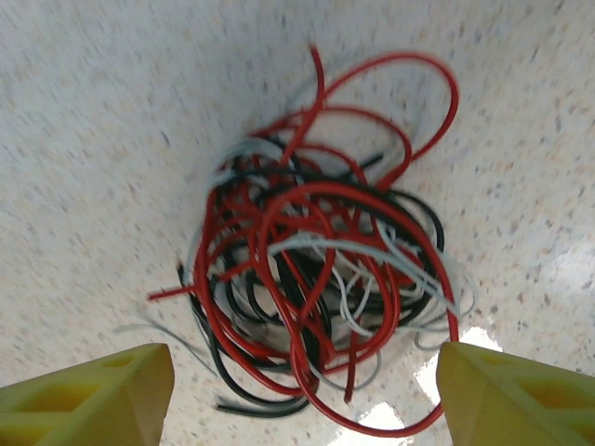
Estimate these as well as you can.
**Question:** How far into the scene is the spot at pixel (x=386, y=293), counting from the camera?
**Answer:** About 15.4 cm from the camera.

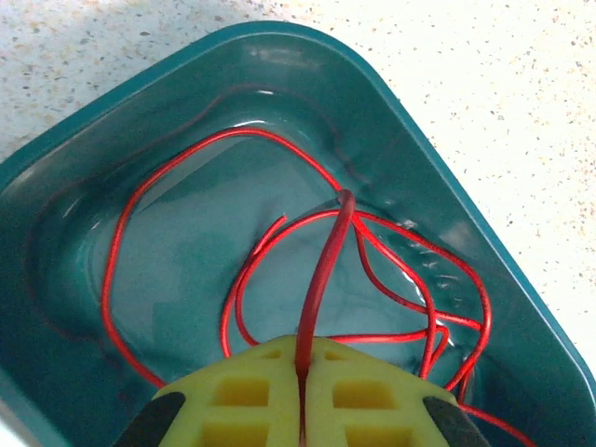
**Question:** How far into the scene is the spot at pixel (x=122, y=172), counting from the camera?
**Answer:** About 16.2 cm from the camera.

